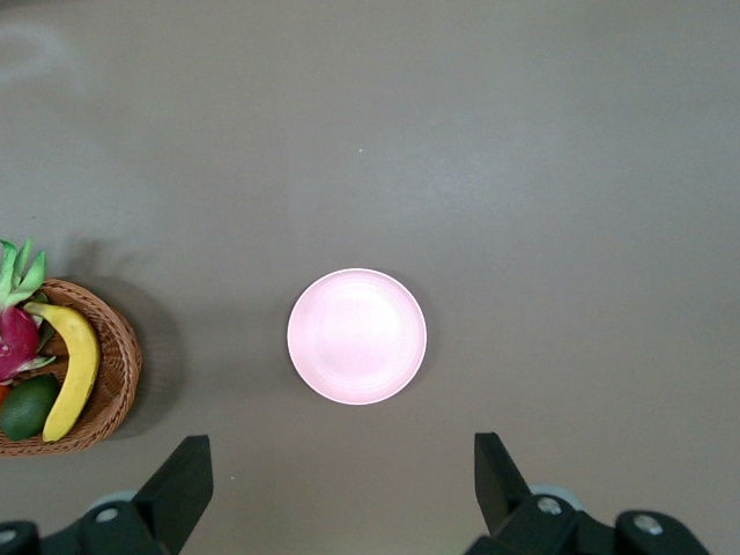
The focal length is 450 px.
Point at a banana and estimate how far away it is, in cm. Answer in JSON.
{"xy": [71, 324], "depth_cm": 60.4}
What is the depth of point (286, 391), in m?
0.67
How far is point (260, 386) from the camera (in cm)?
67.2
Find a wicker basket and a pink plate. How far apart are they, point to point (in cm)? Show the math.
Wicker basket: pixel (111, 398), depth ~ 65.6 cm
Pink plate: pixel (355, 326), depth ~ 65.4 cm
Gap in the image plane ~ 37.6 cm
Depth gap = 65.6 - 65.4 = 0.2 cm
Total distance = sqrt(gap in the image plane**2 + depth gap**2) = sqrt(37.6**2 + 0.2**2) = 37.6 cm
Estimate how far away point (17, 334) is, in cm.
57.6
